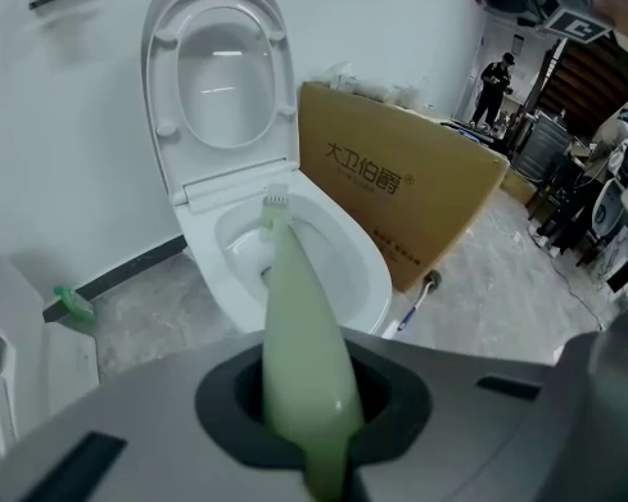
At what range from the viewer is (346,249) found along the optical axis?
426mm

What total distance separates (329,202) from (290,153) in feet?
0.629

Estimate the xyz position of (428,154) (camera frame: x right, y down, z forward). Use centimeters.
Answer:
(32.4, -26.1, 46.1)

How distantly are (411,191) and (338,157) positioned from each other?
30.2 centimetres

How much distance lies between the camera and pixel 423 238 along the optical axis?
606 millimetres

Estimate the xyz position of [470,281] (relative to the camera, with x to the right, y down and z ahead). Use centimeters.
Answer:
(81.2, 17.8, 86.7)

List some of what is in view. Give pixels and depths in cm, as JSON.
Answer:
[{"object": "raised lid", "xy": [211, 71], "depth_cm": 29.4}]

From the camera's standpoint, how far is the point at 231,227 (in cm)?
44.3

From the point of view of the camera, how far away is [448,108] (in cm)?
196.9

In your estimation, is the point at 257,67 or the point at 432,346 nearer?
the point at 257,67

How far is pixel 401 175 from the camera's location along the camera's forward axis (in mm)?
549

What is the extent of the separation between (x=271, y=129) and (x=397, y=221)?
0.500m

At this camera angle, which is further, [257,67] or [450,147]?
[450,147]

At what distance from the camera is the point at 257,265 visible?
0.559 meters

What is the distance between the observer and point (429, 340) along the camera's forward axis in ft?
2.207

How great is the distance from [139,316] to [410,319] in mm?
1027

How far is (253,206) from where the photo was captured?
1.508 ft

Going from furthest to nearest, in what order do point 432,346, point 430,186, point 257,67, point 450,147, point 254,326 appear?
1. point 432,346
2. point 430,186
3. point 450,147
4. point 257,67
5. point 254,326
